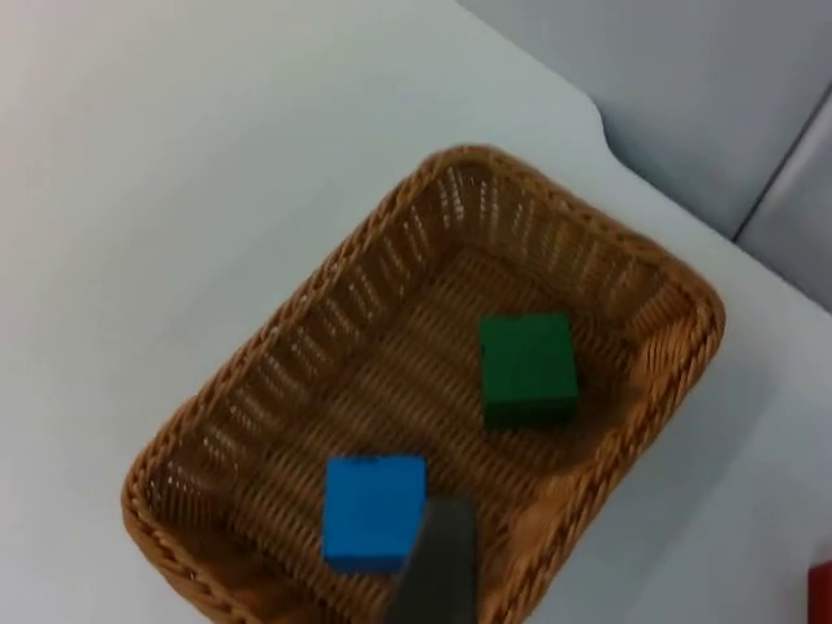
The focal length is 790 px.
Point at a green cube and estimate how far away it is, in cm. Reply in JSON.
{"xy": [529, 371], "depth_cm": 41.2}
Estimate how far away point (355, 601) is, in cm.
41.8
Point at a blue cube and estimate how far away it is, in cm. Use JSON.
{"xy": [373, 511], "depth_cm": 38.5}
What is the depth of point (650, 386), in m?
0.422
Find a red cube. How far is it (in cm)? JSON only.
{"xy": [822, 592], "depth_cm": 39.9}
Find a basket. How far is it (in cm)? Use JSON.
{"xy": [289, 324], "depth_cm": 42.8}
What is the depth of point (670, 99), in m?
0.501
